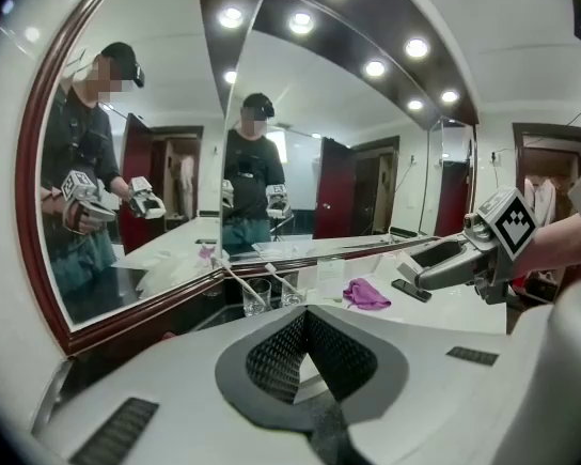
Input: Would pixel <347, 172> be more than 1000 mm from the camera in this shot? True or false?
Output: True.
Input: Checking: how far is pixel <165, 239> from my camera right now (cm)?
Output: It's about 93.0 cm away.
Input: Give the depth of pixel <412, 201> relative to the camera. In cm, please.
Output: It's 140.3 cm away.
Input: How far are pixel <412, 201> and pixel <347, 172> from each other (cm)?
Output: Just about 97.9 cm.
